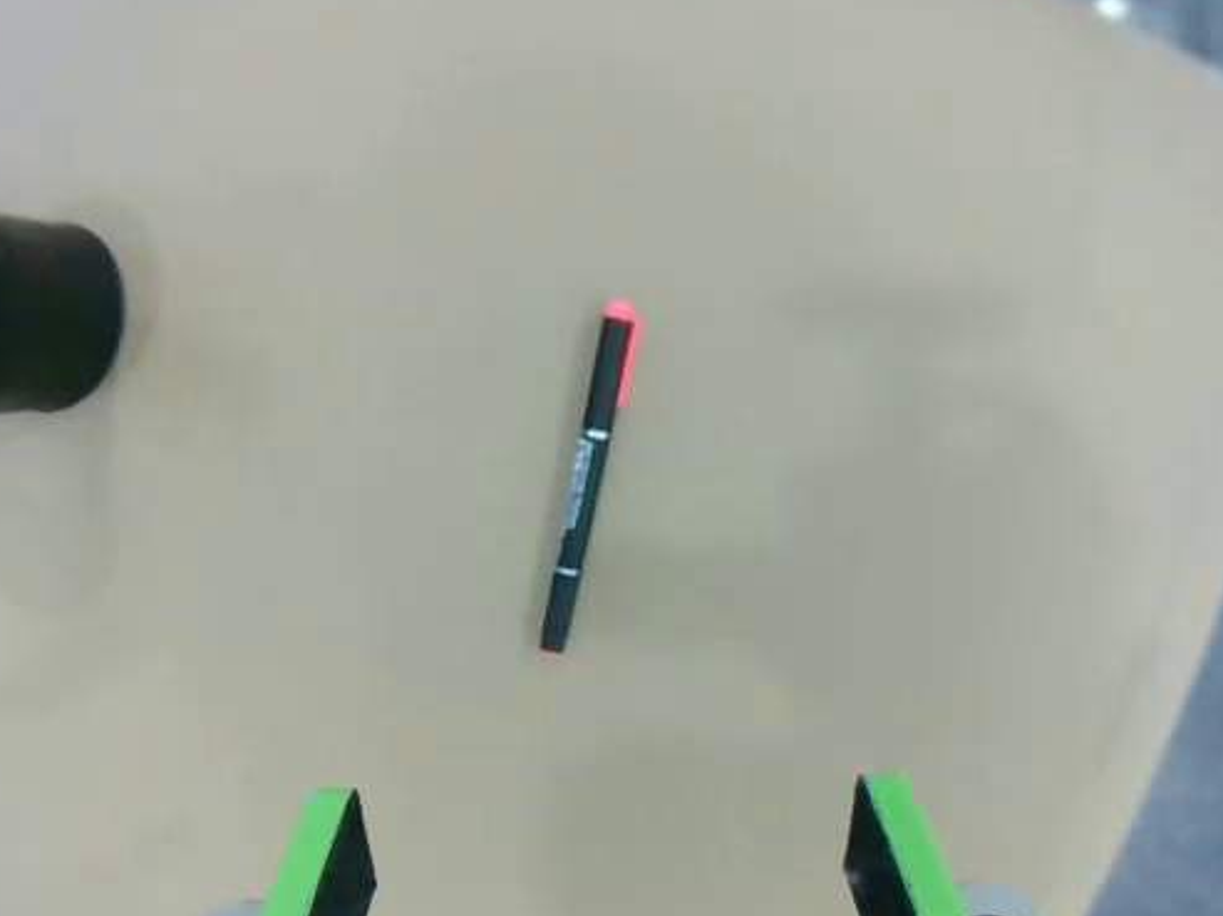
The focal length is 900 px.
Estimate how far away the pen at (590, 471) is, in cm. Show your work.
Physical span ≈ 13.3 cm
Endpoints: (552, 657), (626, 304)
Span in pixels = √((626 - 552)² + (657 - 304)²) = 361 px
Depth = focal length × physical span / span in pixels = 900 × 13.3 / 361 = 33.2 cm
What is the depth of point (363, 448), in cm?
33.7
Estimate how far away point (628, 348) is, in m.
0.32
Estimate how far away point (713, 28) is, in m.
0.30
